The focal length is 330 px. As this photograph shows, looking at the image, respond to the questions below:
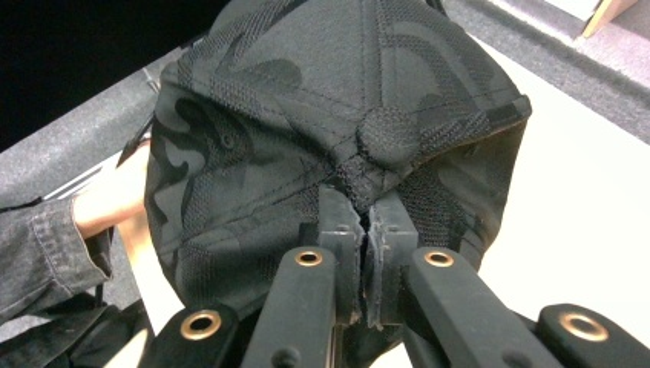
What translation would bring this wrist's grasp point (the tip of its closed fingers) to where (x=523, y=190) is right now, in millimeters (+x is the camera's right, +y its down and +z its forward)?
(236, 2, 296)

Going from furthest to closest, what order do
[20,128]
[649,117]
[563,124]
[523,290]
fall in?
[20,128]
[649,117]
[563,124]
[523,290]

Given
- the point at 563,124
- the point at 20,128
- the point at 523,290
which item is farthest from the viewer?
the point at 20,128

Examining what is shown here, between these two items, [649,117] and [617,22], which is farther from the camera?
[617,22]

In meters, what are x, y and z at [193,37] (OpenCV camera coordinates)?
(-0.585, -0.655, 1.487)

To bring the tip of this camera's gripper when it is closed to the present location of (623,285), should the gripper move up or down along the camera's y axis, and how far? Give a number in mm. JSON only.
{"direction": "down", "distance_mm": 100}

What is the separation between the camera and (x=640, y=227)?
36.9 cm

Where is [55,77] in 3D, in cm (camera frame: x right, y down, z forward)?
(-99.8, -39.5, 122.9)

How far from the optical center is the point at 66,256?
1.182 feet

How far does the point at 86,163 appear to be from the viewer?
1.330 metres

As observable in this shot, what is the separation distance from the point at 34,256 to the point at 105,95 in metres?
1.420

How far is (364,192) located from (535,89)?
0.497 meters

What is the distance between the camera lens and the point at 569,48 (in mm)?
1263

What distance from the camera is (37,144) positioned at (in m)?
1.410

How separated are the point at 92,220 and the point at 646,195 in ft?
2.065

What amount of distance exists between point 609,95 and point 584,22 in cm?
30.3

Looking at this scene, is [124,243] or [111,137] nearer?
[124,243]

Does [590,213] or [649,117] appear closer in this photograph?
[590,213]

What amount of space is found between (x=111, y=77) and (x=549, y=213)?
62.00 inches

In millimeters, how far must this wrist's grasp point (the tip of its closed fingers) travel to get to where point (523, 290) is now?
336

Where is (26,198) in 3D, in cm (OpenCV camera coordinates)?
(-115.7, 5.8, 128.6)

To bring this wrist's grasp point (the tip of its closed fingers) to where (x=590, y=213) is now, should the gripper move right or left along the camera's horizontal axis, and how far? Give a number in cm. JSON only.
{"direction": "right", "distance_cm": 30.1}

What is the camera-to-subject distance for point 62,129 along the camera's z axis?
1.434 meters

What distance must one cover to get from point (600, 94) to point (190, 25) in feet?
5.290

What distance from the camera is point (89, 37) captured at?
122.0cm

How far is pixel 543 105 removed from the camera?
0.460 m

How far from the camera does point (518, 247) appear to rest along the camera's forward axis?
0.377 meters
